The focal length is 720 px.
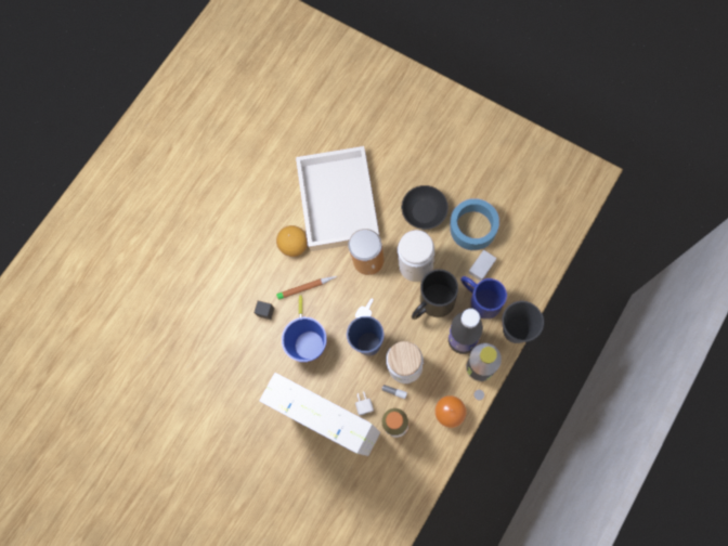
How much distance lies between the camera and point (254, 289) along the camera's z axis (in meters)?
1.535

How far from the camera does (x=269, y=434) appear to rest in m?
1.454

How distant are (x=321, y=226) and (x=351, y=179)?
0.126 m

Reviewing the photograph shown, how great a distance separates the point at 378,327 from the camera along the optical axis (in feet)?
4.625

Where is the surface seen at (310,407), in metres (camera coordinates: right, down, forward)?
(-0.087, 0.220, 1.180)

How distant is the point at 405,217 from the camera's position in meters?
1.525

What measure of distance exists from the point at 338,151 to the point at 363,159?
0.190ft

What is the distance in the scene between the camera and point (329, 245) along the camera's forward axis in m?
1.526

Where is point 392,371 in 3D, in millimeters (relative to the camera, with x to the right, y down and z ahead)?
(55, 186, 1367)

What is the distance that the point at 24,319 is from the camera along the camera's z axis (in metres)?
1.553

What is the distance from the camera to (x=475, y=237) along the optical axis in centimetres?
153.1

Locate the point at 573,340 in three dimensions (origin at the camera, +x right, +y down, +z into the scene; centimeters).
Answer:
(63.6, 20.6, 215.9)

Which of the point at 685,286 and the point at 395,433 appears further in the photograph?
the point at 685,286

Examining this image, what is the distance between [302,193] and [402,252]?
11.41 inches

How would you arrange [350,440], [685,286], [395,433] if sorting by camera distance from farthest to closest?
1. [685,286]
2. [395,433]
3. [350,440]

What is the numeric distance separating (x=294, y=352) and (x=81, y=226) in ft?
1.821

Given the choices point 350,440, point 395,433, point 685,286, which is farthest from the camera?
point 685,286

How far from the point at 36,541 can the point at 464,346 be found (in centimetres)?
91.1

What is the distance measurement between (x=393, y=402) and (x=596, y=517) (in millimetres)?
440

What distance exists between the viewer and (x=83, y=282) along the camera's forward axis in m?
1.565

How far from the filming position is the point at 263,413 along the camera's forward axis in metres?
1.466

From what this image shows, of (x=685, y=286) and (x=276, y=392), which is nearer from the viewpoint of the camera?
(x=276, y=392)
